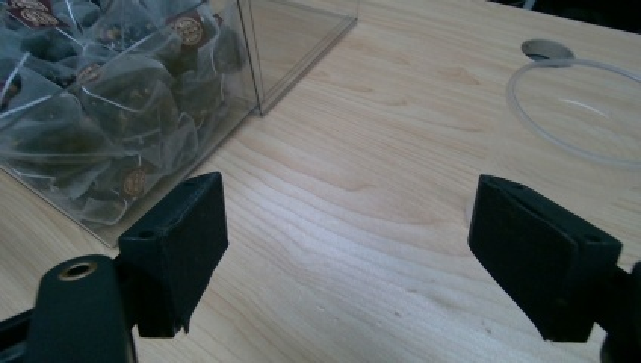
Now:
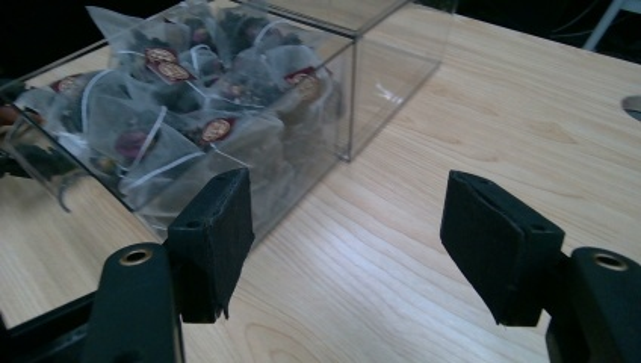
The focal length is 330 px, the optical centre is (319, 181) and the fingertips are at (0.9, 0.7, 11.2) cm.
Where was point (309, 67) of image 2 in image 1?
[191, 10]
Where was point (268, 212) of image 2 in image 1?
[169, 165]
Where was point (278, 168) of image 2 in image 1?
[173, 118]
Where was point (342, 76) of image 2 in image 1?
[233, 22]
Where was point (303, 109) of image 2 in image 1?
[191, 55]
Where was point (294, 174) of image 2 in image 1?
[196, 127]
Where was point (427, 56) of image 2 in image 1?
[341, 13]
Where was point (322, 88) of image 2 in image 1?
[209, 33]
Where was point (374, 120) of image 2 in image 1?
[287, 75]
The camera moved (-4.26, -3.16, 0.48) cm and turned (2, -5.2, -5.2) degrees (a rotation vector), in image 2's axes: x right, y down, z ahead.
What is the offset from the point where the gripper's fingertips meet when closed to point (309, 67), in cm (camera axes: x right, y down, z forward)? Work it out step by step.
Match in image 1: (191, 10)
Lens distortion: small
Corrected for the turn = (191, 10) rotated by (-2, 5.2, 5.2) degrees = (241, 20)
Parallax in x = 241 - 309 = -68 px
Pixels from centre = 241 - 319 = -78 px
Depth = (focal length × move right - pixels from centre × move ahead) / parallax = (330 × (-4.26) - (-78) × 0.48) / (-68) = (-1405.8 - (-37.44)) / (-68) = -1368.36 / (-68) = 20.1 cm
Right of the camera = (x - centre x) × depth / focal length = (309 - 319) × 20.1 / 330 = -0.6 cm
Down from the camera = (y - centre y) × depth / focal length = (67 - 181) × 20.1 / 330 = -6.9 cm
Offset = (right, down, depth) - fingertips = (-0.6, -6.9, 20.1) - (0.9, 0.7, 11.2) = (-1.5, -7.6, 8.9) cm
Would closing now pinch that exact spot? no
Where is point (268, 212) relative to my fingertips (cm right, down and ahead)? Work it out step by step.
Match in image 1: (169, 165)
Lens distortion: small
Corrected for the turn = (169, 165) rotated by (-2, 5.2, 5.2) degrees = (205, 165)
Parallax in x = 205 - 268 = -63 px
Pixels from centre = 205 - 319 = -114 px
Depth = (focal length × move right - pixels from centre × move ahead) / parallax = (330 × (-4.26) - (-114) × 0.48) / (-63) = (-1405.8 - (-54.72)) / (-63) = -1351.08 / (-63) = 21.4 cm
Right of the camera = (x - centre x) × depth / focal length = (268 - 319) × 21.4 / 330 = -3.3 cm
Down from the camera = (y - centre y) × depth / focal length = (212 - 181) × 21.4 / 330 = 2.0 cm
Offset = (right, down, depth) - fingertips = (-3.3, 2.0, 21.4) - (0.9, 0.7, 11.2) = (-4.2, 1.3, 10.2) cm
Would closing now pinch that exact spot? no
